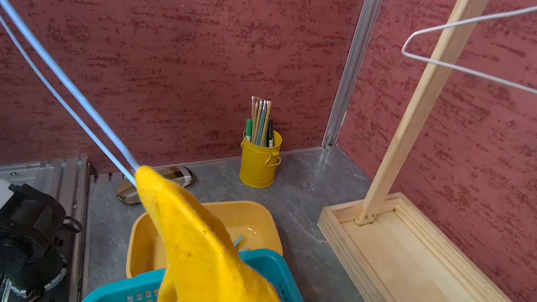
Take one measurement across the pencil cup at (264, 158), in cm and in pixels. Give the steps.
True size ≈ 9.6 cm
Edges: (241, 157), (280, 160)
Size in pixels = √((280 - 241)² + (160 - 157)²) = 39 px
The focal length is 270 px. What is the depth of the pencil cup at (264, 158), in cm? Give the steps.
Depth = focal length × true size / size in pixels = 270 × 9.6 / 39 = 66.5 cm
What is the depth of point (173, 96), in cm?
64.3
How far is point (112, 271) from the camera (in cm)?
45.4
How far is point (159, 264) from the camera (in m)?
0.474
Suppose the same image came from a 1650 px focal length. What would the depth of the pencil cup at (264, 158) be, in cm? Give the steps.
Depth = focal length × true size / size in pixels = 1650 × 9.6 / 39 = 406.2 cm
